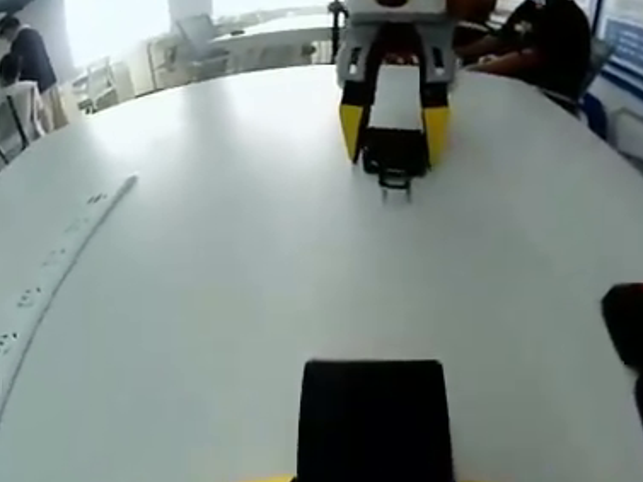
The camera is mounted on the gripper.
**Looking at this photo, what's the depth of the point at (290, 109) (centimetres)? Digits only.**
43

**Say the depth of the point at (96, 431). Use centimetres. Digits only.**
13

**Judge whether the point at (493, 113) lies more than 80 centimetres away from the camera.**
no

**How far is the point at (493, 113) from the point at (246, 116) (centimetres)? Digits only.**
31

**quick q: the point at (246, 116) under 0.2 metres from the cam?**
no

